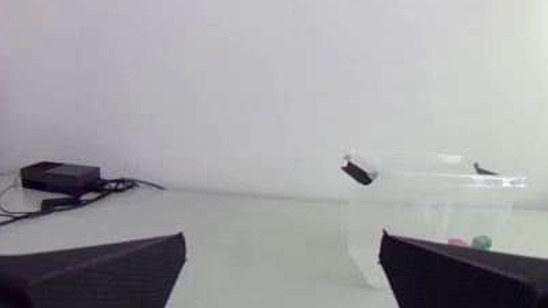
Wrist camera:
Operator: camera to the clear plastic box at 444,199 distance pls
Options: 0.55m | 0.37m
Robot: 0.37m
